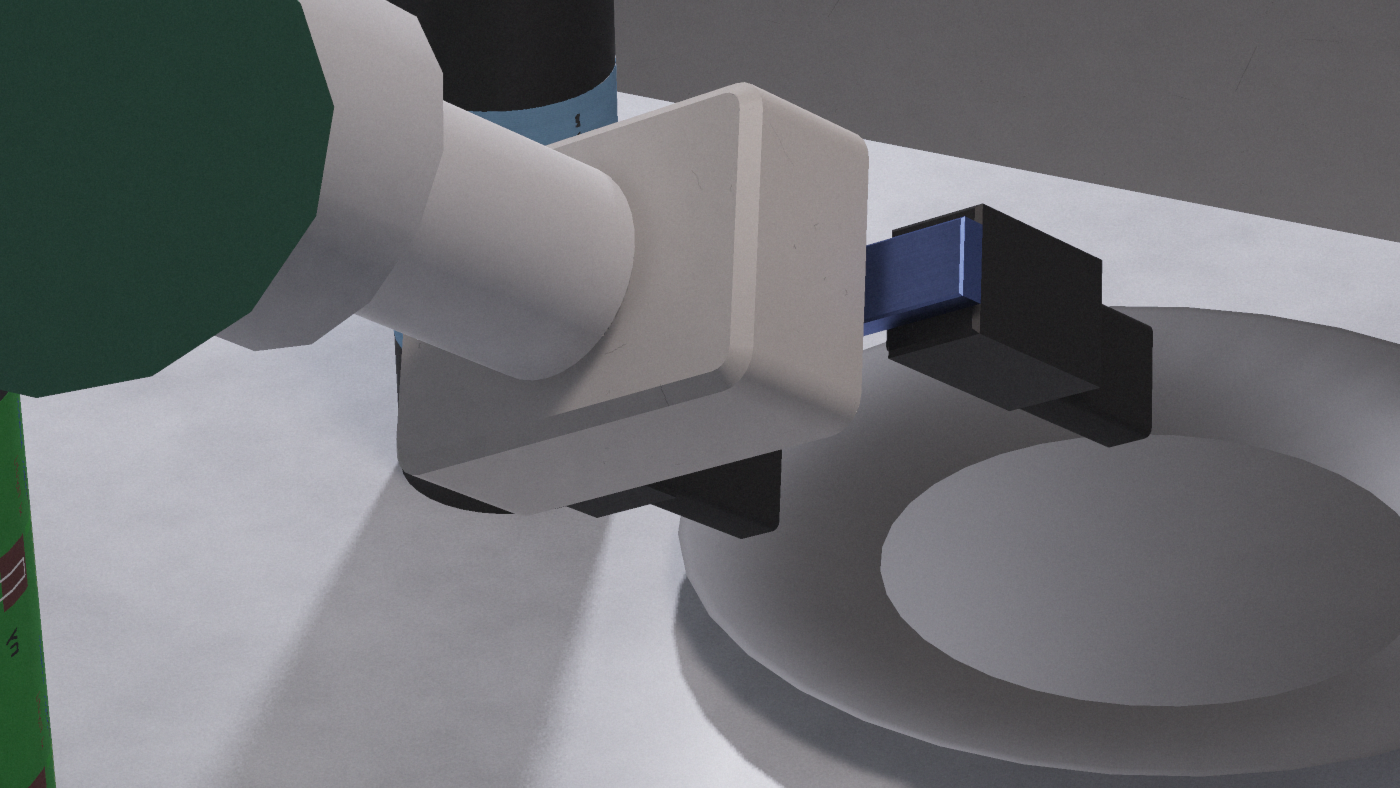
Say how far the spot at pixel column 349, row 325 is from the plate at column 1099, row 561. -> 25 centimetres
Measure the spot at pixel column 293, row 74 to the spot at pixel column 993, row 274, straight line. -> 17 centimetres
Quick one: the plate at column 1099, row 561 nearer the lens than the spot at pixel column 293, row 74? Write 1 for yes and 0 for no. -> 0
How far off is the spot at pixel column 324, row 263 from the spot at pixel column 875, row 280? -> 12 centimetres
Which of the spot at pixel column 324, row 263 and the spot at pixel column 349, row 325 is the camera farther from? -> The spot at pixel column 349, row 325
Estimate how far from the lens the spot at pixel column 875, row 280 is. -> 94 centimetres
